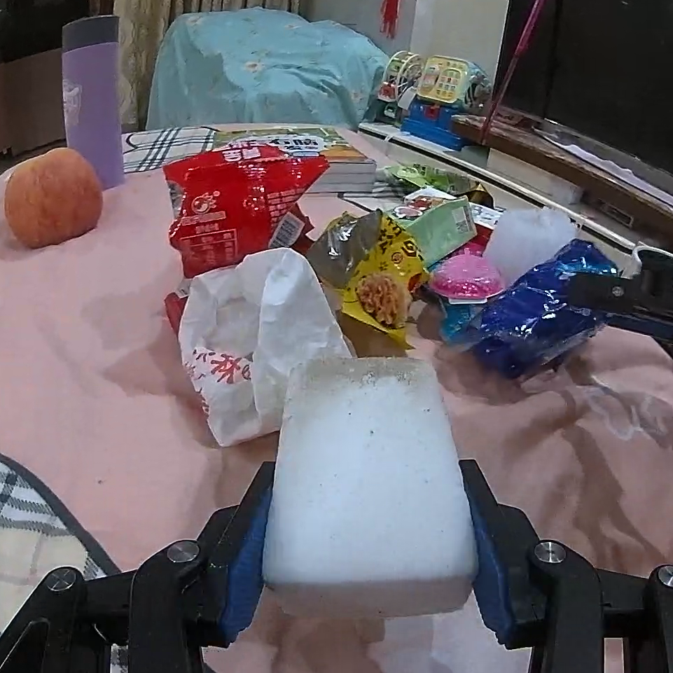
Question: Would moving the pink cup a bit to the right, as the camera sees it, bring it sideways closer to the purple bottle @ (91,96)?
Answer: No

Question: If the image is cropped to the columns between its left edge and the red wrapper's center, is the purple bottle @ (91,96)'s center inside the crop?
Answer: Yes

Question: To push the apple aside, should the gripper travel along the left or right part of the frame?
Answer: Left

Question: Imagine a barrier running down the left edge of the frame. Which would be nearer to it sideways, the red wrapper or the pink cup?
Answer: The red wrapper

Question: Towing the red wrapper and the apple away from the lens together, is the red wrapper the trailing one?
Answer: Yes

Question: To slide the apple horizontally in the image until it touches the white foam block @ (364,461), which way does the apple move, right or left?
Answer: Right

